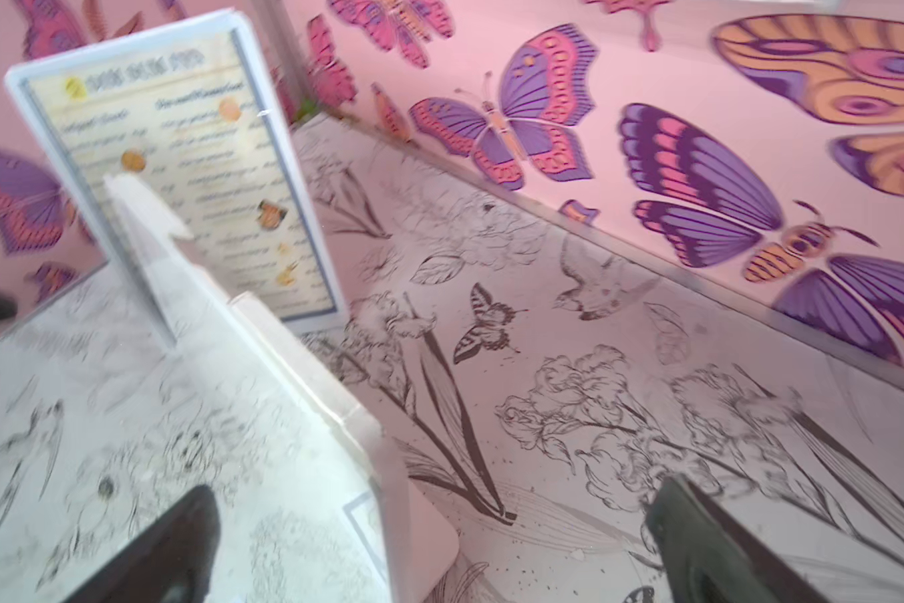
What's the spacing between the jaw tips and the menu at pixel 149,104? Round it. 45 cm from the fingertips.
